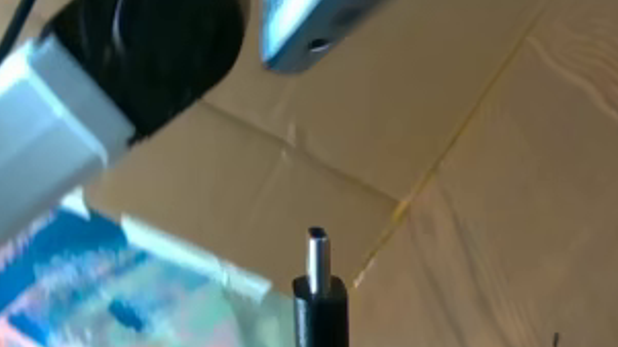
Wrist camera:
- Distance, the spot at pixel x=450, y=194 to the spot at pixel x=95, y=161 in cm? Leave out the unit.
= 59.1
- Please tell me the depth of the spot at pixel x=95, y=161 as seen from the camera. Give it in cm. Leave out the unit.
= 25.8
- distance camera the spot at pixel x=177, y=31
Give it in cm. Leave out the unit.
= 24.3
